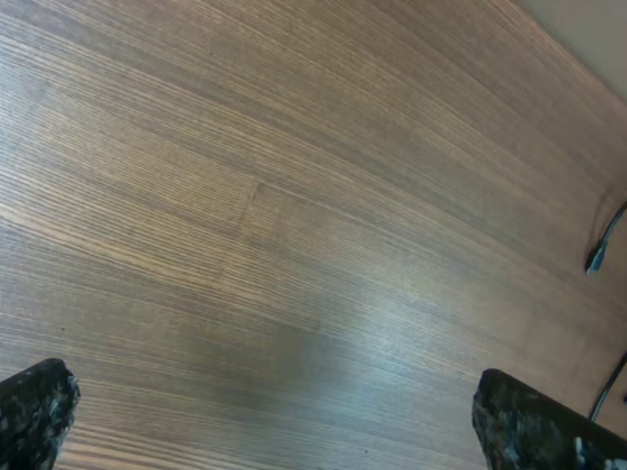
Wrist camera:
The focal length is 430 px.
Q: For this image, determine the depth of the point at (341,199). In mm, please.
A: 382 mm.
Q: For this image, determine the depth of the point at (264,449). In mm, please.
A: 370 mm.
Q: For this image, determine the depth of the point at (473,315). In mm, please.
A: 467 mm.
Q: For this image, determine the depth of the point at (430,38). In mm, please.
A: 410 mm.
